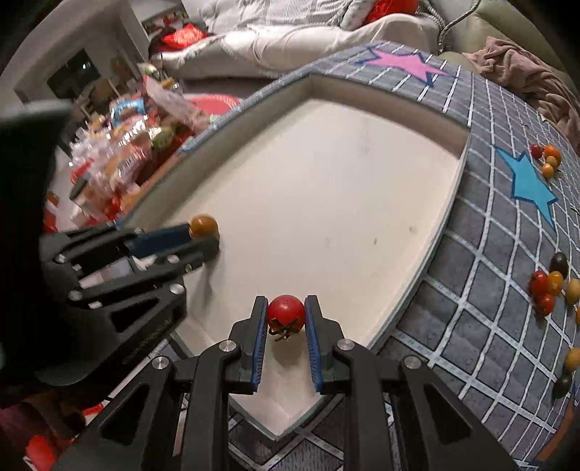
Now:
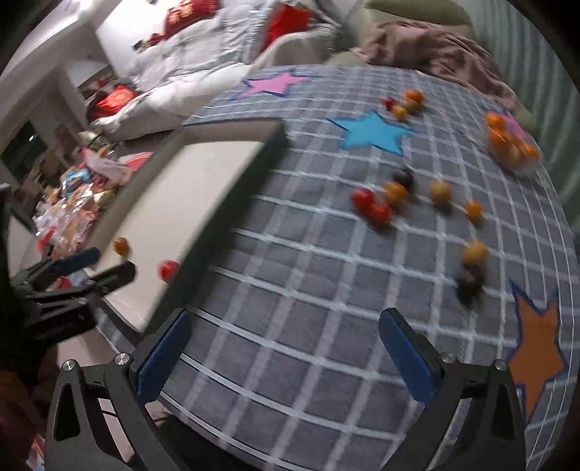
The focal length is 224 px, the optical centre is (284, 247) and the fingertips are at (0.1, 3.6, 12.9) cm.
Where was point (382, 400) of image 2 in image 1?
out of view
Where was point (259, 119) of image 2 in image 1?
[433, 110]
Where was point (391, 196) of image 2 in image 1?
[555, 286]
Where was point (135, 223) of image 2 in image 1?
[225, 189]
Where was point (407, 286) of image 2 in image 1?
[545, 388]
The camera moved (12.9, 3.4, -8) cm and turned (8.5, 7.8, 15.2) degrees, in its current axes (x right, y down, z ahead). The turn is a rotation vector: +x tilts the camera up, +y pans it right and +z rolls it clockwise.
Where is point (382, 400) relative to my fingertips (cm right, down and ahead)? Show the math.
Same point in image 1: out of view, so can't triangulate
Estimated depth: about 11.8 cm
Right of the camera: about 6.8 cm
Down from the camera: about 10.7 cm
From the fingertips = (right, down, depth) - fingertips = (6.8, 10.7, 11.8) - (0.1, 3.6, 12.9) = (6.7, 7.1, -1.1) cm
Between the fingers? no
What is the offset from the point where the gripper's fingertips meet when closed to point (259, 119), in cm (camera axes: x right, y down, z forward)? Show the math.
Same point in image 1: (433, 110)
Lens distortion: too large to triangulate
Estimated depth: about 27.2 cm
Right of the camera: about -3.6 cm
Down from the camera: about -17.9 cm
From the fingertips = (right, down, depth) - fingertips = (-3.6, -17.9, 27.2) - (0.1, 3.6, 12.9) = (-3.7, -21.5, 14.3) cm
Between the fingers? no
